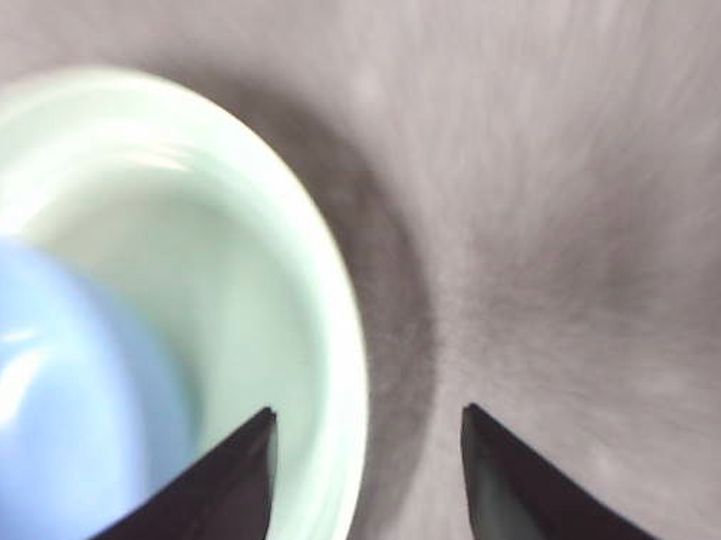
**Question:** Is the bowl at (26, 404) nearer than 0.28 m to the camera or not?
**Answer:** Yes.

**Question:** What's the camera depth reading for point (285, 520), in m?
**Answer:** 0.180 m.

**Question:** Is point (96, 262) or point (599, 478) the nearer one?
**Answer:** Point (599, 478).

